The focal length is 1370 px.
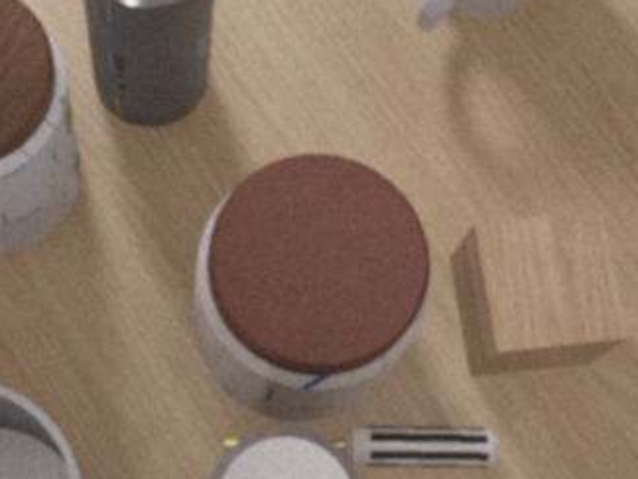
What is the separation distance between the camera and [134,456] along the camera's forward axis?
583mm

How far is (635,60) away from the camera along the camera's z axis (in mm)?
659

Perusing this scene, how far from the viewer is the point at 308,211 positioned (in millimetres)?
512

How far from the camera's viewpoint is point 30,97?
0.49m

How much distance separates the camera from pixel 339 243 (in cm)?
50.9

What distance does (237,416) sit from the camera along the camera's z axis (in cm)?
59.2

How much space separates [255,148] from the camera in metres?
0.63

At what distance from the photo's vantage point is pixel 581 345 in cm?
56.7
